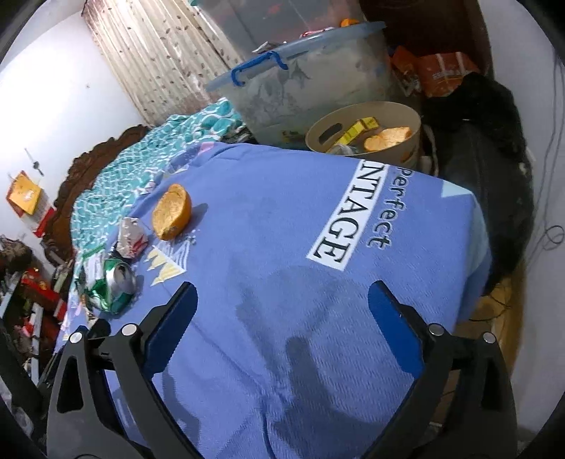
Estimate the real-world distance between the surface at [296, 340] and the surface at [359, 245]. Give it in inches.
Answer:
3.6 inches
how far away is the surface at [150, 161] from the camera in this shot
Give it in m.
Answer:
1.305 metres
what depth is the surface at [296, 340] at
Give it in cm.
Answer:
14.3 centimetres
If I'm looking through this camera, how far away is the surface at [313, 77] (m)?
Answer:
0.388 metres
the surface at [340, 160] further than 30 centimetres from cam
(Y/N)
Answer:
N
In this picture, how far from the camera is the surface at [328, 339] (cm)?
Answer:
13.4 centimetres
